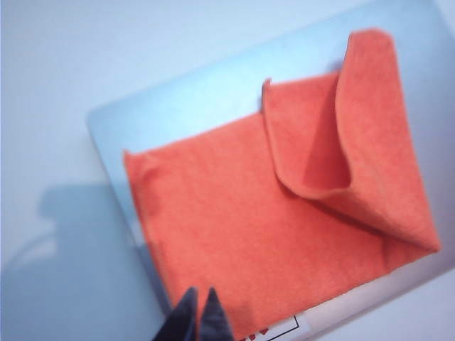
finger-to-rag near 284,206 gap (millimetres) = 162
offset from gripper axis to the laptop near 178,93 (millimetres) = left 38, then up 6
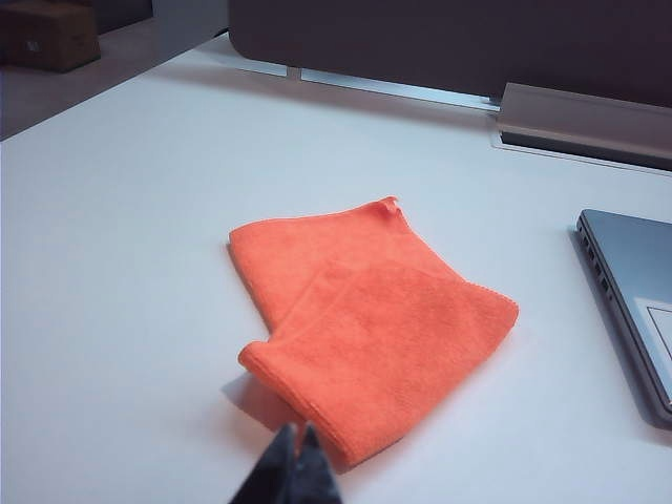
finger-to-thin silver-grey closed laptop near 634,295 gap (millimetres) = 328
